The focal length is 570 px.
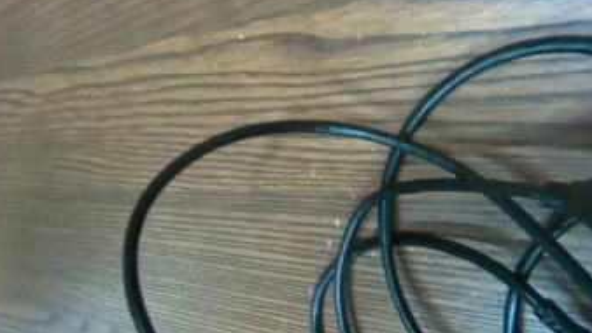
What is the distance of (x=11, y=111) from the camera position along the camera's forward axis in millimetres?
354

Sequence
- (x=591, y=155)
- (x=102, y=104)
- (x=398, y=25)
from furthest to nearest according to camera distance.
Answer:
(x=102, y=104) → (x=398, y=25) → (x=591, y=155)

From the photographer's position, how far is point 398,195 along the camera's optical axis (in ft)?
0.688

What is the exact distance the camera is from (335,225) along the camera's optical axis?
240 millimetres

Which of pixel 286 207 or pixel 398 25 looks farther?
pixel 286 207

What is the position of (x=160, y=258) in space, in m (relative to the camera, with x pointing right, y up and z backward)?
(-0.076, -0.051, -0.308)

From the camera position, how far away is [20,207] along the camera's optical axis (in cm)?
37.7

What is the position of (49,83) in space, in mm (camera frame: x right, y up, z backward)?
(-144, 49, -325)

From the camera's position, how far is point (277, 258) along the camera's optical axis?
0.261m

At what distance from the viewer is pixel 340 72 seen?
0.223 meters

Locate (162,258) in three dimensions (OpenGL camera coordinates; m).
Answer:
(-0.074, -0.051, -0.307)

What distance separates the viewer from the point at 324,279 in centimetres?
24.7

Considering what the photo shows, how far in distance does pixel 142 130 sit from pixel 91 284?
12.3cm

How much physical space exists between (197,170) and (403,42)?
12.0 centimetres

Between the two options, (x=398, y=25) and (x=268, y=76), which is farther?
(x=268, y=76)

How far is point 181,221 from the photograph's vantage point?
29.1 centimetres

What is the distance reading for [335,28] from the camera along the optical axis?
0.220 metres

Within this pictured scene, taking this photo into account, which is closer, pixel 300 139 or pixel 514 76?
pixel 514 76

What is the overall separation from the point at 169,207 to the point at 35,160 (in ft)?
0.389

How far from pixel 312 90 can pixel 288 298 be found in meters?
0.098

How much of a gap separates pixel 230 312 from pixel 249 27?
0.465ft

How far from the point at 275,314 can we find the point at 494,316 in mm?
103

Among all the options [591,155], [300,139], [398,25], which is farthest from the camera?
[300,139]
